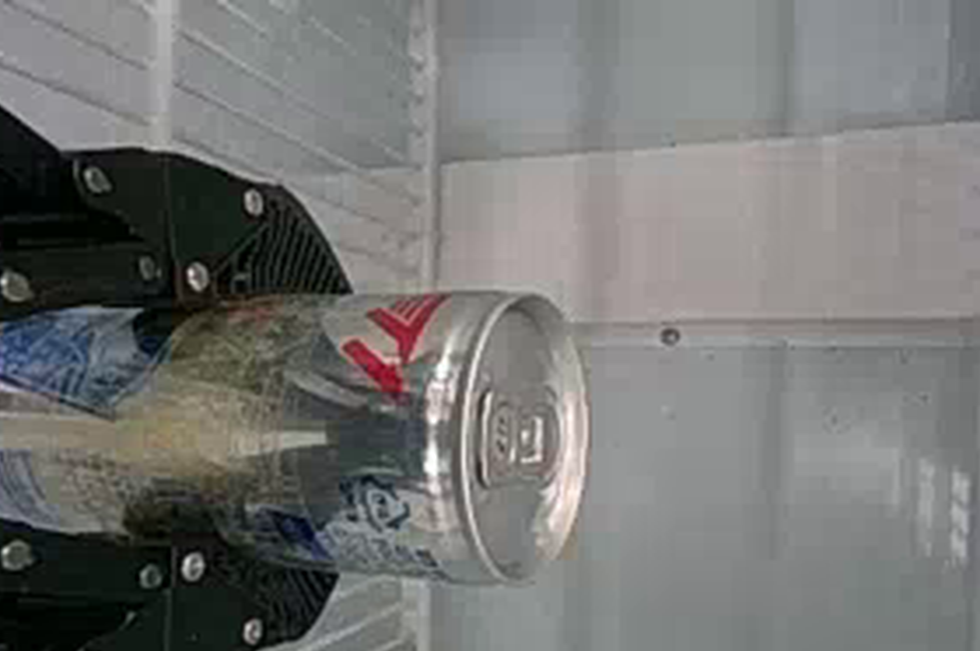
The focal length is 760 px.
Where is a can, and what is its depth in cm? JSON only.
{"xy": [348, 428], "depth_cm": 11.9}
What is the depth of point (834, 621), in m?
0.357
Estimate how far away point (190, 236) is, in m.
0.132
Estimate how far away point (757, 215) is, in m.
0.348
